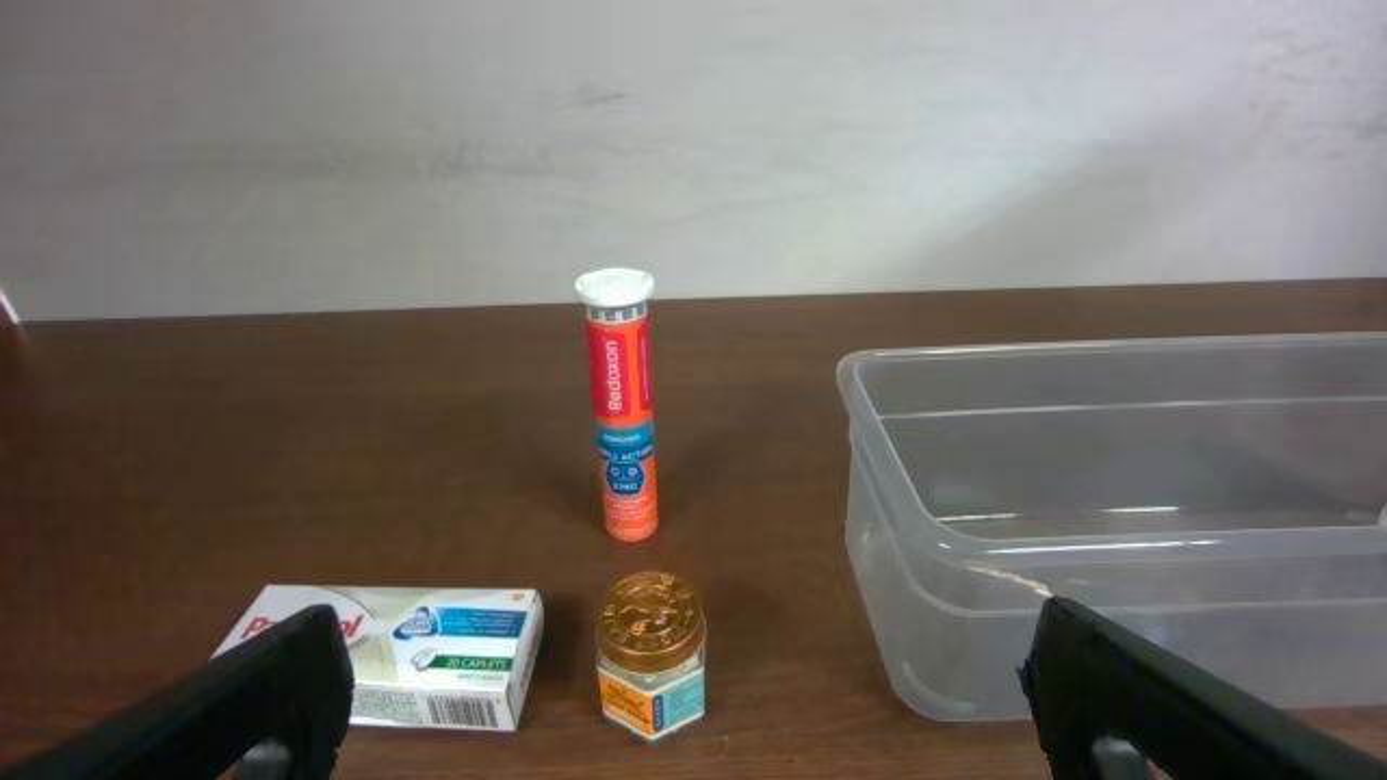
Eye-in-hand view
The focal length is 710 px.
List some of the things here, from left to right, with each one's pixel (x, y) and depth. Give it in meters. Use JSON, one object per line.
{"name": "small jar with lid", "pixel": [651, 625], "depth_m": 0.246}
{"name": "clear plastic container", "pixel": [1223, 501], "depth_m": 0.362}

